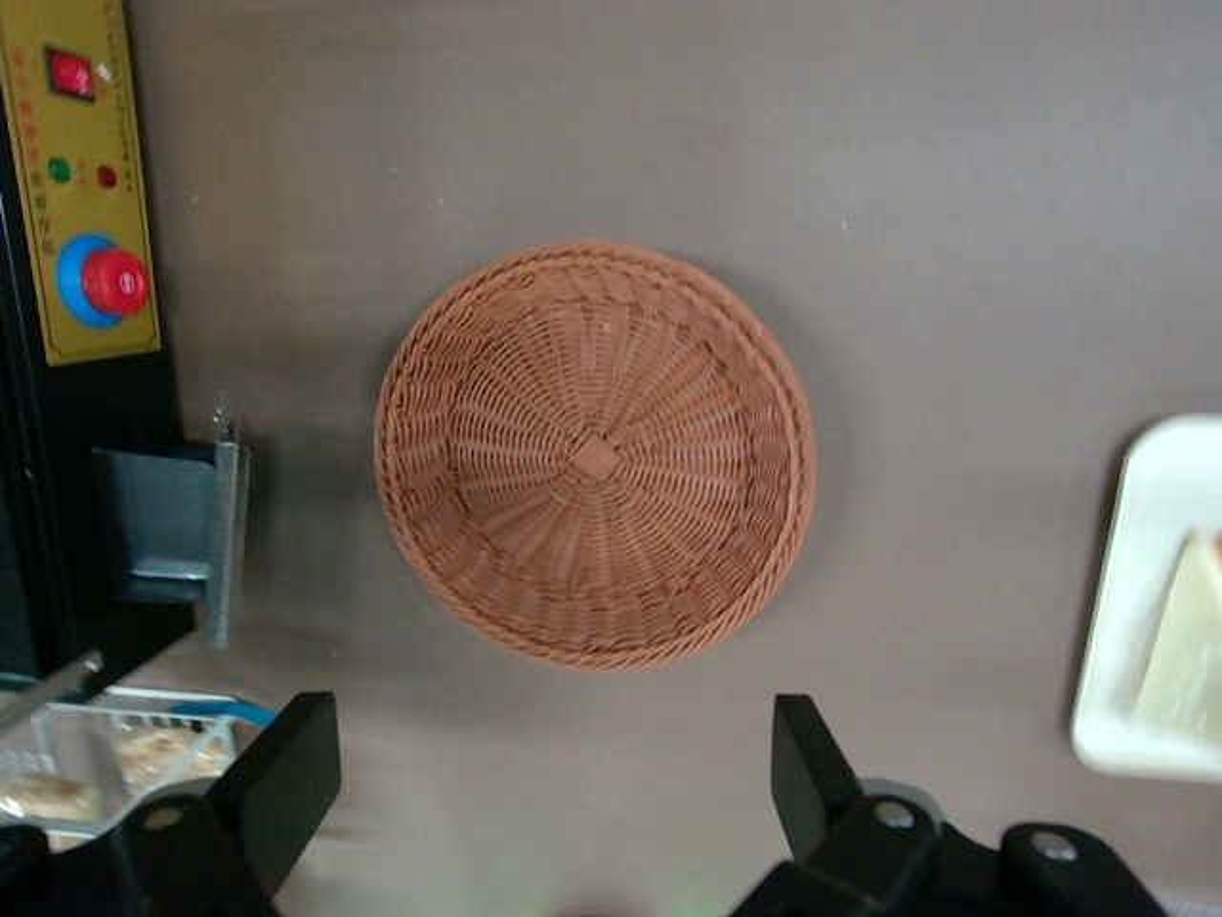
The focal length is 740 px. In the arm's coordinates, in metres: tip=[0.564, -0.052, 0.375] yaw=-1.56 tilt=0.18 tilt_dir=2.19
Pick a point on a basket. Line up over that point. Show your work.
Basket: pixel (596, 434)
Going straight down, the gripper lands at: (672, 406)
Error right in the picture ≈ -0.053 m
Error up in the picture ≈ -0.021 m
Picture right, in the arm's axes = (cos(yaw), sin(yaw)) = (cos(-1.56), sin(-1.56)) = (0.011, -1.000)
Picture up, in the arm's axes = (-sin(yaw), cos(yaw)) = (1.000, 0.011)
Move = error right * picture right + error up * picture up = -0.053 * (0.011, -1.000) + (-0.021) * (1.000, 0.011) = (-0.022, 0.053) m
Goal = tip + move = (0.564, -0.052) + (-0.022, 0.053) = (0.542, 0.001) m
Distance to move = sqrt((-0.022)^2 + 0.053^2) = 0.057 m
Lined up before the move (within 0.02 m)? 0.057 >= 0.02, so no
